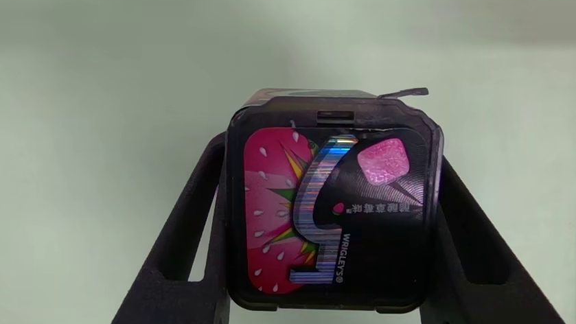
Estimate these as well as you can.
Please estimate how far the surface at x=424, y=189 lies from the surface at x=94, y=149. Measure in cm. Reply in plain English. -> roughly 21.5 cm
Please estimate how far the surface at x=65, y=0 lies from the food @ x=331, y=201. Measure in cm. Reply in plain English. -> roughly 23.4 cm
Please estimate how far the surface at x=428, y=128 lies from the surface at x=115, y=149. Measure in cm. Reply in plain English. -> roughly 20.6 cm
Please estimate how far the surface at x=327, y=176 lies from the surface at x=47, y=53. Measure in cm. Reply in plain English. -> roughly 23.1 cm
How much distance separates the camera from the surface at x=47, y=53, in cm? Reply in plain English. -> 25.9 cm from the camera.
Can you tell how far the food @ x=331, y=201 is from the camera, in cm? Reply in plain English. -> That's 9.8 cm.
